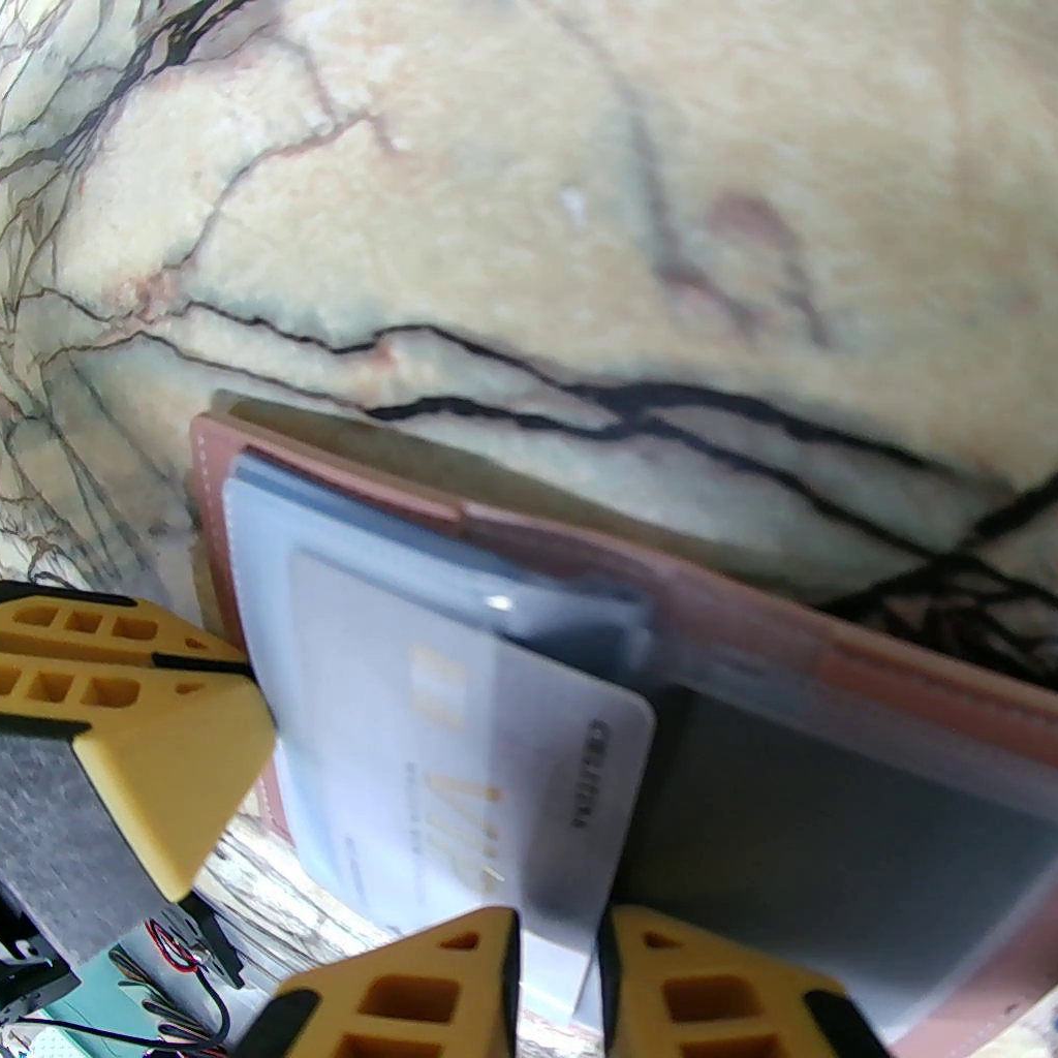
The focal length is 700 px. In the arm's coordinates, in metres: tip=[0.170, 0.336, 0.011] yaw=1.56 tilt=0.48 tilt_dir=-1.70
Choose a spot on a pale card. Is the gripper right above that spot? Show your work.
Pale card: pixel (434, 742)
Spot straight below the gripper: (583, 878)
Offset right in the image ≈ -0.023 m
Offset up in the image ≈ 0.019 m
Image right, in the arm's axes = (cos(yaw), sin(yaw)) = (cos(1.56), sin(1.56)) = (0.011, 1.000)
Image up, in the arm's axes = (-sin(yaw), cos(yaw)) = (-1.000, 0.011)
Move = offset right × image right + offset up × image up = -0.023 × (0.011, 1.000) + 0.019 × (-1.000, 0.011) = (-0.019, -0.023) m
Goal = tip + move = (0.170, 0.336) + (-0.019, -0.023) = (0.151, 0.313) m
Distance to move = √((-0.019)² + (-0.023)²) = 0.030 m
Lined up (within 0.02 m)? 0.030 ≥ 0.02, so no
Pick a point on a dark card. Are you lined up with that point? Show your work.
Dark card: pixel (857, 835)
Spot straight below the gripper: (583, 878)
Offset right in the image ≈ 0.034 m
Offset up in the image ≈ 0.021 m
Image right, in the arm's axes = (cos(yaw), sin(yaw)) = (cos(1.56), sin(1.56)) = (0.011, 1.000)
Image up, in the arm's axes = (-sin(yaw), cos(yaw)) = (-1.000, 0.011)
Move = offset right × image right + offset up × image up = 0.034 × (0.011, 1.000) + 0.021 × (-1.000, 0.011) = (-0.021, 0.034) m
Goal = tip + move = (0.170, 0.336) + (-0.021, 0.034) = (0.149, 0.370) m
Distance to move = √((-0.021)² + 0.034²) = 0.040 m
Lined up (within 0.02 m)? 0.040 ≥ 0.02, so no
